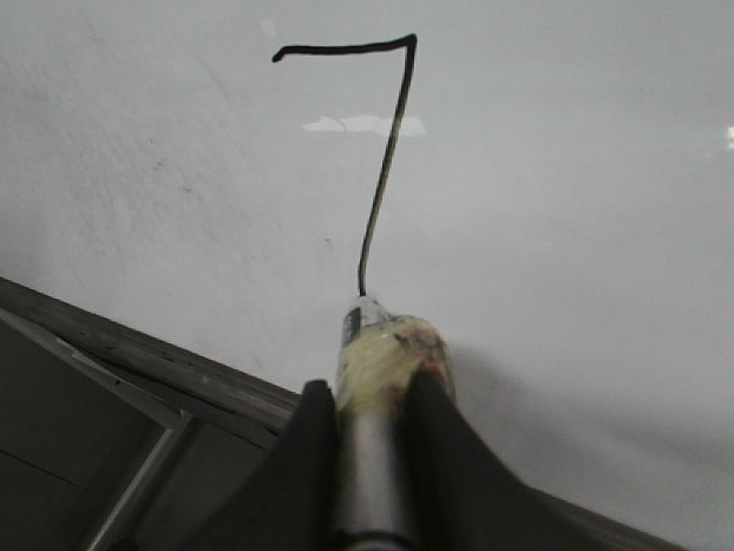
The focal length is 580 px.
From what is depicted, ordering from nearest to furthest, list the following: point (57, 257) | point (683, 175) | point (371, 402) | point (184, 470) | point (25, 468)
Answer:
point (371, 402)
point (683, 175)
point (57, 257)
point (25, 468)
point (184, 470)

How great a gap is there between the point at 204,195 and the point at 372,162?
0.09m

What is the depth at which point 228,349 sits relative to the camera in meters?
0.26

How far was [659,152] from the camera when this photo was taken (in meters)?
0.14

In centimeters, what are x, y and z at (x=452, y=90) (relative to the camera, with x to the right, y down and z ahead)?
(2.5, -5.4, 16.7)

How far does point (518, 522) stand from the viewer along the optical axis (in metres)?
0.07

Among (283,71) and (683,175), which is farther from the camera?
(283,71)

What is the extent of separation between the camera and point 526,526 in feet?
0.22

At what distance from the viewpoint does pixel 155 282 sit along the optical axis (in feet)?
0.91

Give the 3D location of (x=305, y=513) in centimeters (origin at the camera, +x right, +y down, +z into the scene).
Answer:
(-0.7, 2.9, 7.0)

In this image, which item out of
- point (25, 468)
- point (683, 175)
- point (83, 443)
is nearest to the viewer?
point (683, 175)

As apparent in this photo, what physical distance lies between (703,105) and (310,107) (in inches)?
4.64

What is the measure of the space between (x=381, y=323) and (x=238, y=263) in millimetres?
117

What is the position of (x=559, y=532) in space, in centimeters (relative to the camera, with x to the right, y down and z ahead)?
(2.1, 2.8, 6.5)

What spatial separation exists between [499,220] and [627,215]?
1.35 inches

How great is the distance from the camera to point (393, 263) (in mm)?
195

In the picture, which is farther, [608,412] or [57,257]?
[57,257]

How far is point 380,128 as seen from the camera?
0.18m

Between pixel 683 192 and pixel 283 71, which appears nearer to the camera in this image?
pixel 683 192

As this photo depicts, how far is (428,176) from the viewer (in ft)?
0.58

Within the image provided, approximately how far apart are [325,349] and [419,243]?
0.06 metres

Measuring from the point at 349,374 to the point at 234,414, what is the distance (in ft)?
0.51

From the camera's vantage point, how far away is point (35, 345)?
101.1 centimetres
